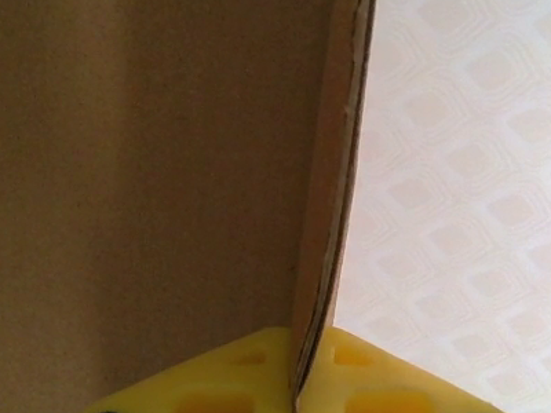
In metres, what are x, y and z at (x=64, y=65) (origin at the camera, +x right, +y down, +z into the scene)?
(-0.041, -0.028, 0.106)

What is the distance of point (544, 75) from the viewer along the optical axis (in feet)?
1.10

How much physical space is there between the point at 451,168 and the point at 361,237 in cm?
8.8

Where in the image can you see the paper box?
(88, 139)

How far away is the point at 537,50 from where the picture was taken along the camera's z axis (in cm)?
32.9

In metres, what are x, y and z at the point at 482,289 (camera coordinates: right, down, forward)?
(0.161, 0.064, 0.414)

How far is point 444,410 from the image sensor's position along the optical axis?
6.8 cm

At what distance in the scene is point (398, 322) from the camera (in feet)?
1.47

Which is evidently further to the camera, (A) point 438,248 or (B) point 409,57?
(A) point 438,248

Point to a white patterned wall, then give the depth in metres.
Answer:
[542, 139], 0.352 metres

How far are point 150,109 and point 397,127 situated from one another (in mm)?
294

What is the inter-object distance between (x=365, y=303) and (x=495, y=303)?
4.00 inches

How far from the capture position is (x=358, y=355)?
8.0 cm

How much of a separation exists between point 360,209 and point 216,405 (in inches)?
13.64

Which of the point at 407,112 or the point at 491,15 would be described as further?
the point at 407,112

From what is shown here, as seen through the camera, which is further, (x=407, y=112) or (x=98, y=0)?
(x=407, y=112)

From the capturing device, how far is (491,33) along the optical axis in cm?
33.2

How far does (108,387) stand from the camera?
120 mm

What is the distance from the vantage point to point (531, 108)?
1.133 ft
